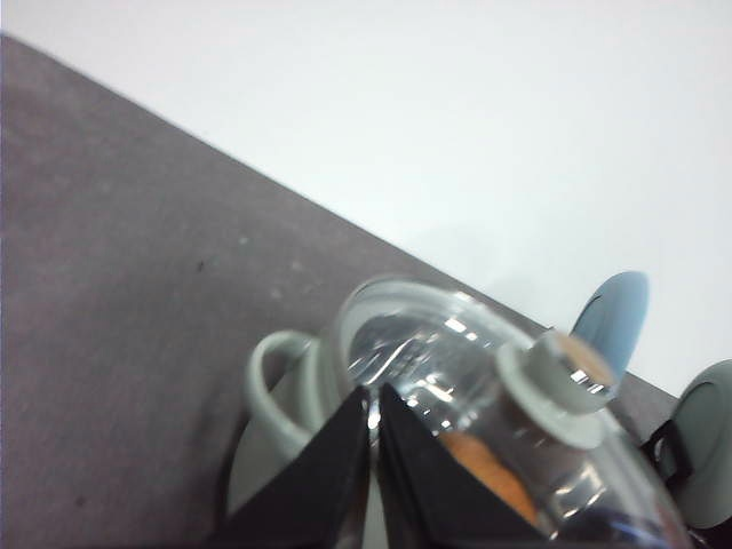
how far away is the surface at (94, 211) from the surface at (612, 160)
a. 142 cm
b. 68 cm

b.

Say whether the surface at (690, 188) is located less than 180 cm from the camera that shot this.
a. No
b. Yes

b.

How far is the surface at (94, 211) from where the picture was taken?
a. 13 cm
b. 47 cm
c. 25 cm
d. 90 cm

b.

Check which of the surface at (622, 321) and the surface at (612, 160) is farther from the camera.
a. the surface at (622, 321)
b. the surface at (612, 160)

b.

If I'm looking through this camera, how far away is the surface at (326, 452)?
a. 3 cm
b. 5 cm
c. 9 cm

c.

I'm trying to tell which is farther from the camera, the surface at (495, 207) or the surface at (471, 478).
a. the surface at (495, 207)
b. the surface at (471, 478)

a.

